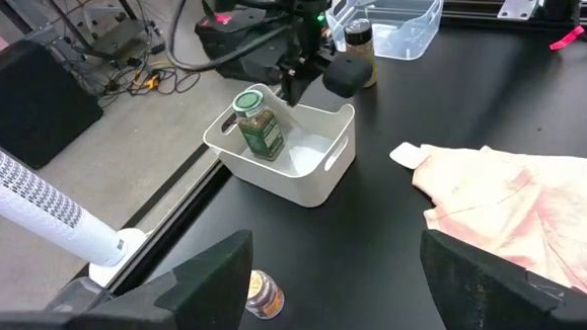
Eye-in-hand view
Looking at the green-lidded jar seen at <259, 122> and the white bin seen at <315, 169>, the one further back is the green-lidded jar.
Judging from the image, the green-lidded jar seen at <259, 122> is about 0.112 meters long.
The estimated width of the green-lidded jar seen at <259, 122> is 0.053 meters.
